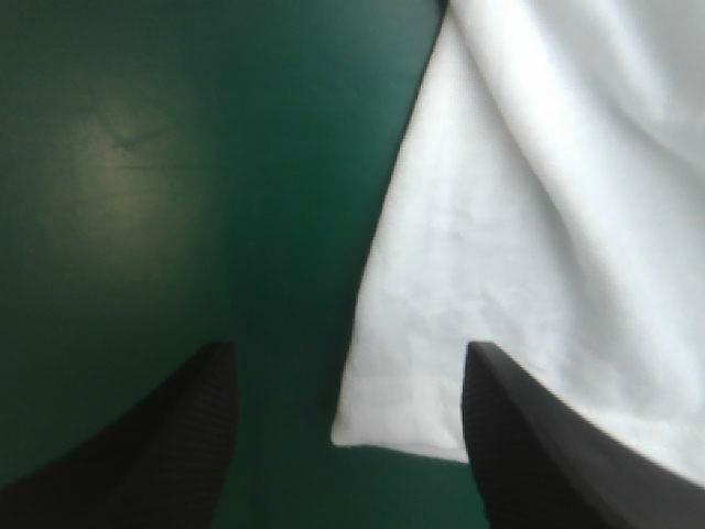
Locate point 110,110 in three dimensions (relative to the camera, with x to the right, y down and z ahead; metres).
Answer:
(-0.061, -0.033, 0.142)

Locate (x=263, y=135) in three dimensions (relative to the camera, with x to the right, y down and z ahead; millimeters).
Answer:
(-22, -27, 142)

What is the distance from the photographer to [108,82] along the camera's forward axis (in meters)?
0.14

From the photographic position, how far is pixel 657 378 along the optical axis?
0.15m

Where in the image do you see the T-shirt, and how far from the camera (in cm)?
(408, 418), 15.8 cm

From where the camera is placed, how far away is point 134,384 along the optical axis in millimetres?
164

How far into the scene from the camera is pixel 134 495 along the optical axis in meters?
0.07

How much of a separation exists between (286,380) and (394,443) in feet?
0.12

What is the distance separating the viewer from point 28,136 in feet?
0.47

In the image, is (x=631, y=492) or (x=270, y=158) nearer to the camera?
(x=631, y=492)

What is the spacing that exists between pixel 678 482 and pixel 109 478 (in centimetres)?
7.1

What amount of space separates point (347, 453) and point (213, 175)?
94 millimetres

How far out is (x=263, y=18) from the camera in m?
0.13

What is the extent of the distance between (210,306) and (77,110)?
6.3 centimetres

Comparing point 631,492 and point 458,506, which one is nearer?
point 631,492

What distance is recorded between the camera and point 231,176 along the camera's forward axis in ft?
0.48

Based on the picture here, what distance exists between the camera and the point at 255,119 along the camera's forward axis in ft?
0.46

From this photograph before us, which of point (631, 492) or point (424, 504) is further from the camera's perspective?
point (424, 504)
